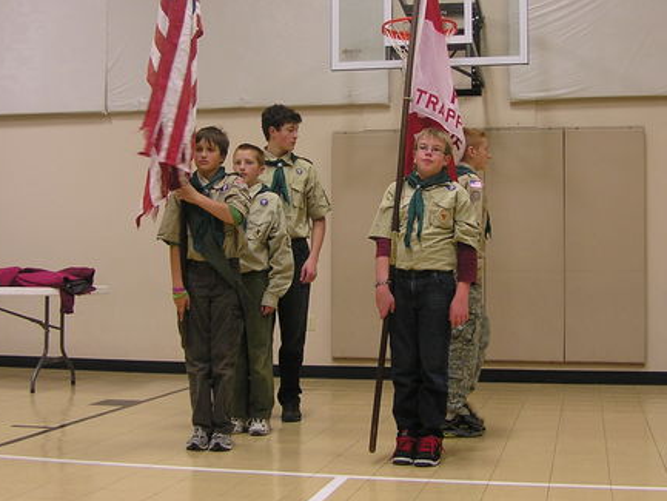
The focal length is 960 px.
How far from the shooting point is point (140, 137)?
7.81m

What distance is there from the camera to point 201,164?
4.35 m

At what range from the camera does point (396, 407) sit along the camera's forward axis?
406cm

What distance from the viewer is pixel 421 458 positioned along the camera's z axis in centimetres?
401

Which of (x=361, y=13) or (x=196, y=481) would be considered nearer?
(x=196, y=481)

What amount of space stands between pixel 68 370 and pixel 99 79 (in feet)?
7.74

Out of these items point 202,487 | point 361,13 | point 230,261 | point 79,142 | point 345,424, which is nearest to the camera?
point 202,487

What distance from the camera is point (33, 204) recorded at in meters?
7.99

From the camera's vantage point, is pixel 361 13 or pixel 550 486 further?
pixel 361 13

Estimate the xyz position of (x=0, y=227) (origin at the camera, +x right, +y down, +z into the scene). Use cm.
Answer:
(-279, -19, 806)

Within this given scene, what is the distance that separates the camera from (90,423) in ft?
17.1

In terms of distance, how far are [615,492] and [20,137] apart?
6.03 m

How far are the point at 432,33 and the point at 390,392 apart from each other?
113 inches

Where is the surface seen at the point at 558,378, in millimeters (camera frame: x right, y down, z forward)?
(1632, 926, 7011)

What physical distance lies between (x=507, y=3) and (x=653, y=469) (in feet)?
11.9

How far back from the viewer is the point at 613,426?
515 centimetres

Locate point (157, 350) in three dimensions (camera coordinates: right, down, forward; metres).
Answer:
(-1.39, 0.79, 7.66)

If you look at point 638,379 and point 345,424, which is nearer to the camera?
point 345,424

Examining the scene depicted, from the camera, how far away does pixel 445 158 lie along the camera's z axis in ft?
13.7

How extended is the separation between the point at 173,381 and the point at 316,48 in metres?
2.75

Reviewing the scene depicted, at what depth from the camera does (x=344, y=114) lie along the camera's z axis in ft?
24.2

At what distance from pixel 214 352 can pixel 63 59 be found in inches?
175

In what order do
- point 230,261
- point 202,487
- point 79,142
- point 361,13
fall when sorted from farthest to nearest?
point 79,142 → point 361,13 → point 230,261 → point 202,487
